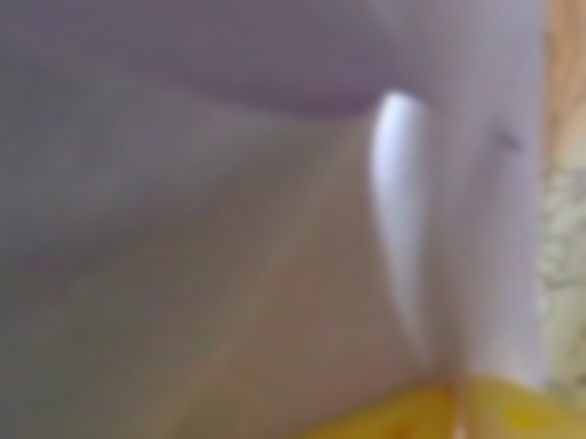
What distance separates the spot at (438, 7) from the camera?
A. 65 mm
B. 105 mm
A.
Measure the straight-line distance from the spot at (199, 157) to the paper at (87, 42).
12 mm
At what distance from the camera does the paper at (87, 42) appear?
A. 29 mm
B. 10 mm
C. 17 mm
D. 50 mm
D.
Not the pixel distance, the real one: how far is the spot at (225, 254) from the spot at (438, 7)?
27 mm
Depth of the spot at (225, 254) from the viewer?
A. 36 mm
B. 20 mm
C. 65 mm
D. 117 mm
C.
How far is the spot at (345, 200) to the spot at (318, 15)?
18 mm
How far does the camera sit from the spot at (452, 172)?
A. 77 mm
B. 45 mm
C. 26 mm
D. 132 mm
A.
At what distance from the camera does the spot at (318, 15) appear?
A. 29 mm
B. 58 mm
B.
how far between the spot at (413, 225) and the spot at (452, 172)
6 mm
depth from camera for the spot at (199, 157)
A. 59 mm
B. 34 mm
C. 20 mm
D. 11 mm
A.
